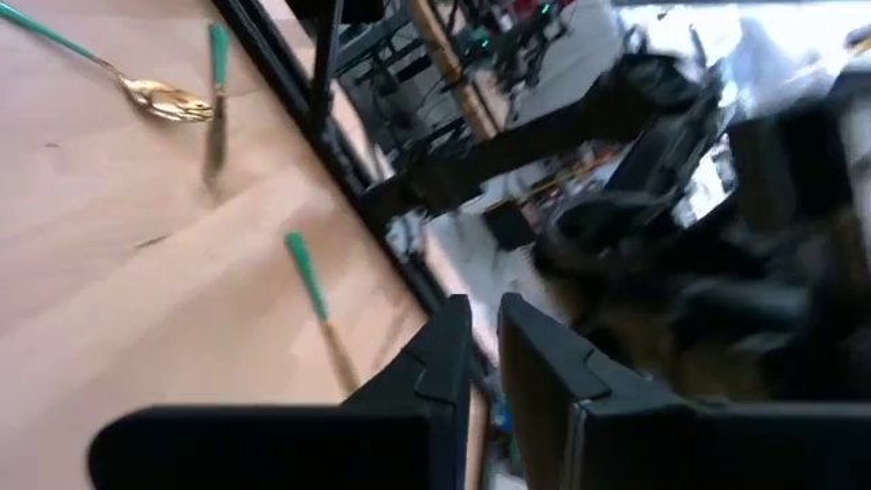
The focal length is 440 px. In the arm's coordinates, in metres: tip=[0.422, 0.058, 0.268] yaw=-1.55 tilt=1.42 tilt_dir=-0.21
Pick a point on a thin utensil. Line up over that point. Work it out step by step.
Thin utensil: at (173, 104)
Going straight down, the gripper lands: below the image
Offset right in the image ≈ -0.089 m
Offset up in the image ≈ 0.324 m
Image right, in the arm's axes = (cos(yaw), sin(yaw)) = (cos(-1.55), sin(-1.55)) = (0.021, -1.000)
Image up, in the arm's axes = (-sin(yaw), cos(yaw)) = (1.000, 0.021)
Move = offset right × image right + offset up × image up = -0.089 × (0.021, -1.000) + 0.324 × (1.000, 0.021) = (0.322, 0.096) m
New position = tip + move = (0.422, 0.058) + (0.322, 0.096) = (0.744, 0.154) m
Distance to move = √(0.322² + 0.096²) = 0.336 m
Lined up before moving (within 0.02 m)? 0.336 ≥ 0.02, so no
